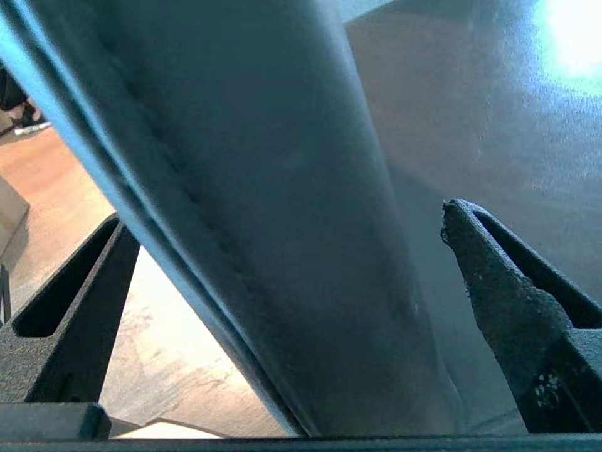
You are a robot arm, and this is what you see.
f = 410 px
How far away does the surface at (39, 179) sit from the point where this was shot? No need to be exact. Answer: ~1.6 meters
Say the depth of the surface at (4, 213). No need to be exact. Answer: ~1.3 meters
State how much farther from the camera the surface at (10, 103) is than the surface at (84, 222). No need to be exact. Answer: ~0.6 meters
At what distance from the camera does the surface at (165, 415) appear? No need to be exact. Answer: ~0.8 meters
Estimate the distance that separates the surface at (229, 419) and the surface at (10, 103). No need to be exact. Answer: ~2.0 meters
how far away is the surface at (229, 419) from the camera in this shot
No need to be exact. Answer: ~0.7 meters
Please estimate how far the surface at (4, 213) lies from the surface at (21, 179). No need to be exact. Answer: ~0.4 meters
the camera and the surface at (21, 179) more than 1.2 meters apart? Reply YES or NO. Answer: YES
